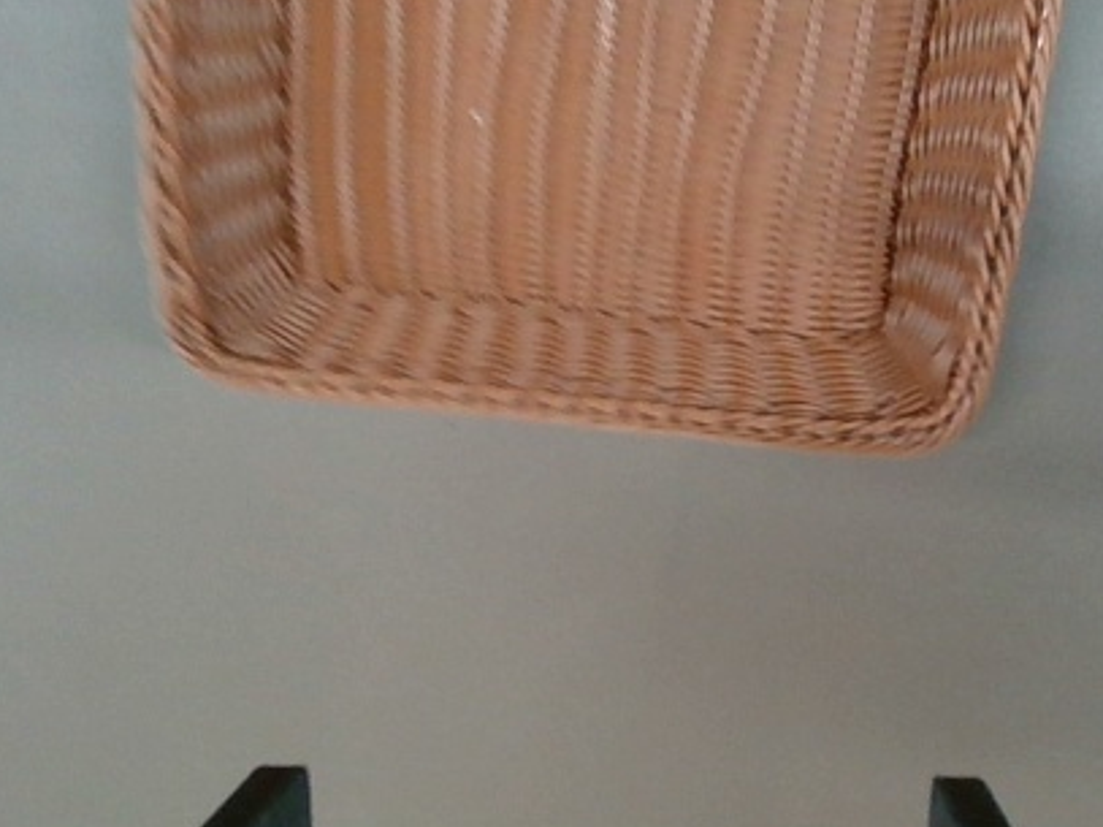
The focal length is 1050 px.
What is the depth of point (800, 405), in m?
0.457
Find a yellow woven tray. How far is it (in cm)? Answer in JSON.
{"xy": [575, 96], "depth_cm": 45.7}
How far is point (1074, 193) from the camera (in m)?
0.475
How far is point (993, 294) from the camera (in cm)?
42.6
